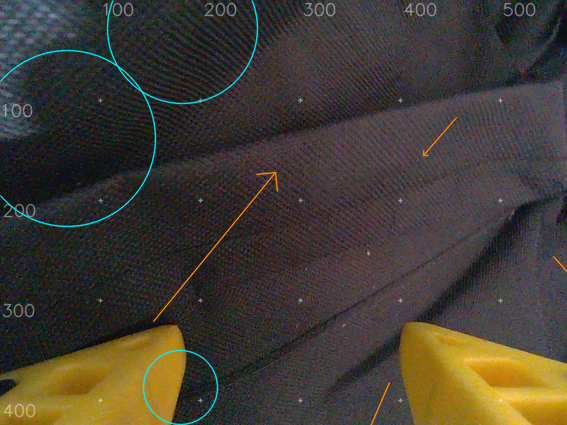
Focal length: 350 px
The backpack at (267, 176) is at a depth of 3 inches.
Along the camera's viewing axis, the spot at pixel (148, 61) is 3 inches out.
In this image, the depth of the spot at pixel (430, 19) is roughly 4 inches.
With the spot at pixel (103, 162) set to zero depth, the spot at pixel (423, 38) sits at 1 inch.
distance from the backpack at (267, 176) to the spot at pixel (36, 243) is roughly 2 inches
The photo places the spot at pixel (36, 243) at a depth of 3 inches.
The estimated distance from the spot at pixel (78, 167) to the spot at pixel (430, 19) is 4 inches.
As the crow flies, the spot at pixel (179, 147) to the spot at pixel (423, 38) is 3 inches.
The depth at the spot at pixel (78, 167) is 3 inches.
